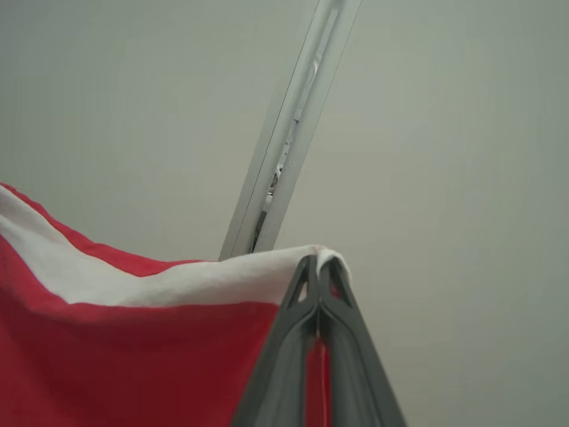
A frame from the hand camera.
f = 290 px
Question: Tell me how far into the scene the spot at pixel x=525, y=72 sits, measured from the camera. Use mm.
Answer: approximately 365 millimetres

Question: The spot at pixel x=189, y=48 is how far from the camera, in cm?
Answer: approximately 54.8 centimetres

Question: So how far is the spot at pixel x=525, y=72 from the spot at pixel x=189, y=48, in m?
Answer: approximately 0.525 metres

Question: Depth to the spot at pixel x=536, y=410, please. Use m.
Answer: approximately 0.301 metres

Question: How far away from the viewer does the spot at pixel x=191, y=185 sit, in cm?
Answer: approximately 50.9 centimetres

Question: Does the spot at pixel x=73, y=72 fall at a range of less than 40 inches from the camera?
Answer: yes

